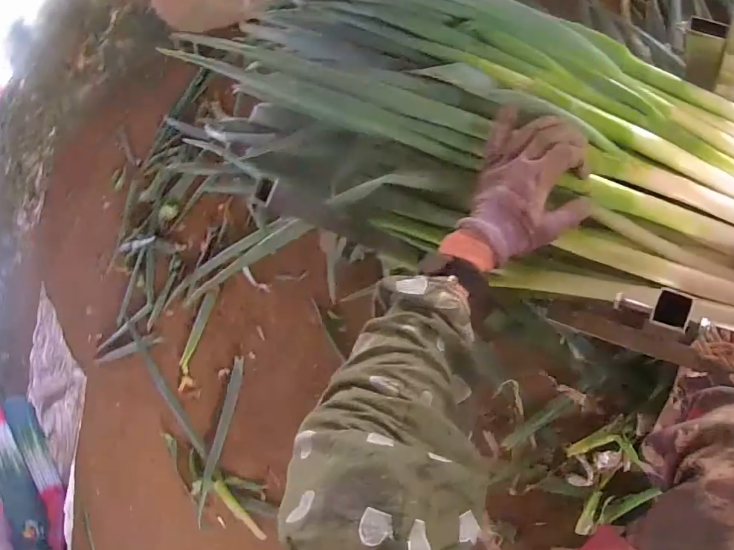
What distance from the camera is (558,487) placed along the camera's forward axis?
642 mm

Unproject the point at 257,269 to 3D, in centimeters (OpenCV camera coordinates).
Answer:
(-25.7, -0.9, 104.2)

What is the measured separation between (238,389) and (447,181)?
2.611ft

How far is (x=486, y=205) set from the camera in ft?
1.355

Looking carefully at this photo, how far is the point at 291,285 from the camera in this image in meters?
0.990

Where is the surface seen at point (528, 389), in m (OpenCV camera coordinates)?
(0.258, 0.194, 0.710)

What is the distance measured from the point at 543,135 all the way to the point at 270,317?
76.9 cm

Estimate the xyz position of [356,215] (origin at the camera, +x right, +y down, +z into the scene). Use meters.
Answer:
(-0.012, -0.067, 0.522)

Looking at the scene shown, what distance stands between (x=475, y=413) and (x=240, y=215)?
718 millimetres

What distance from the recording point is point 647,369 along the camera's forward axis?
23.70 inches

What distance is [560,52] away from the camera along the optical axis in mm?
416

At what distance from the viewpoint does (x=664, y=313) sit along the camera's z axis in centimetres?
25.4

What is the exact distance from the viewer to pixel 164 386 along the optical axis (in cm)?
120.5

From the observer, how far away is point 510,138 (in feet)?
1.323

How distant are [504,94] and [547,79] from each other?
54mm

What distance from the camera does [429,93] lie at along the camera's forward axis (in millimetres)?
464
